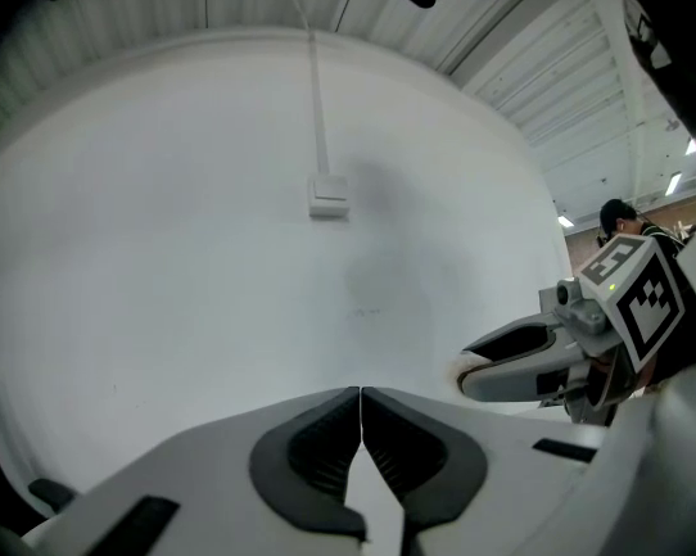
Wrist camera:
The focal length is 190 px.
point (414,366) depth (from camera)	426mm
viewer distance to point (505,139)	951mm
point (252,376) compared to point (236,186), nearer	Point (252,376)
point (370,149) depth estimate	508mm
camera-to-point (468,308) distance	511mm
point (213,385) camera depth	297mm
